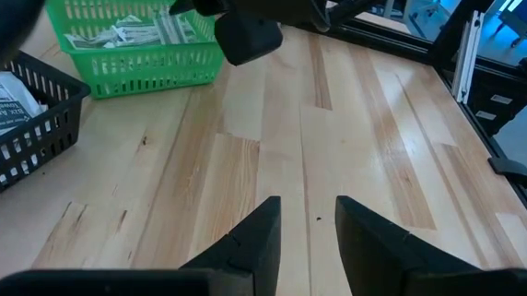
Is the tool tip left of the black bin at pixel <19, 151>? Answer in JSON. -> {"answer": false}
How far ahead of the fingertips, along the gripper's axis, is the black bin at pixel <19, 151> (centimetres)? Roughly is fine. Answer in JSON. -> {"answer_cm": 8}
